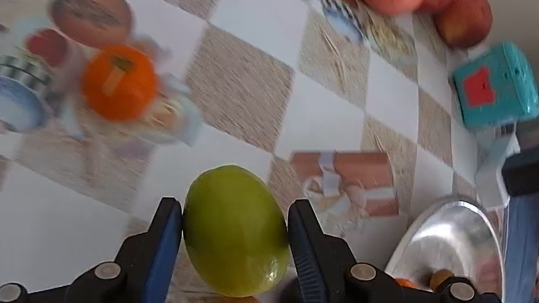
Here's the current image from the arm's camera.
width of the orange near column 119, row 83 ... 35 millimeters.
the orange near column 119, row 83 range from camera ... 144 millimeters.
